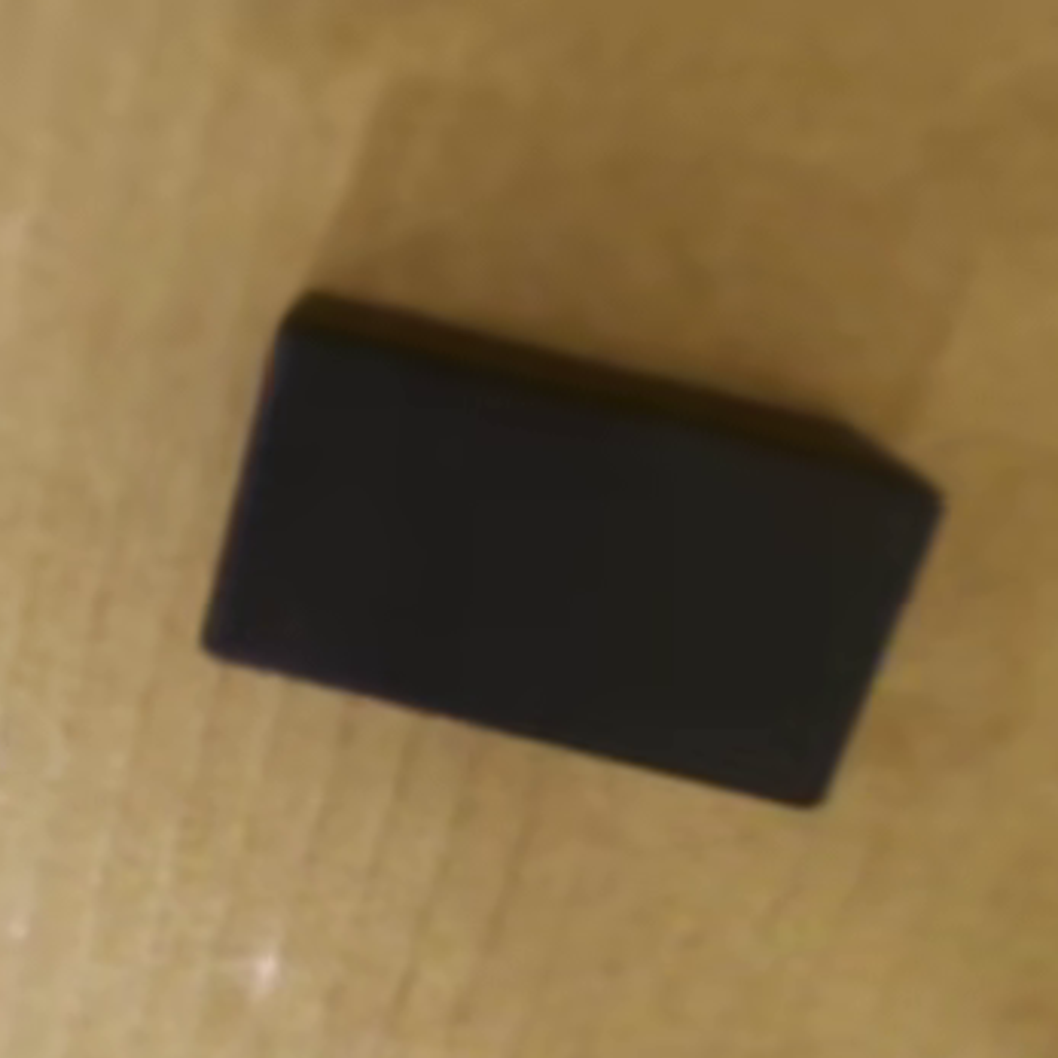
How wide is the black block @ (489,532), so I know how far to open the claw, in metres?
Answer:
I'd say 0.020 metres.
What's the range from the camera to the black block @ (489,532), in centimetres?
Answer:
I'd say 13.6 centimetres.
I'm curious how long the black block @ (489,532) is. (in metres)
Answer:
Roughly 0.035 metres.
